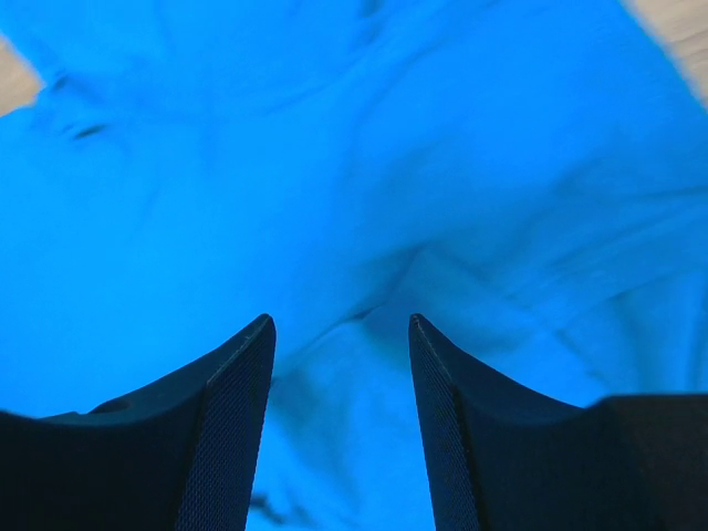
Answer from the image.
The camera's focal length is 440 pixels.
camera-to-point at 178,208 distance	20.9 cm
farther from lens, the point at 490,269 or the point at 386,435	The point at 386,435
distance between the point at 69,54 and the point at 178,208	8.8 cm
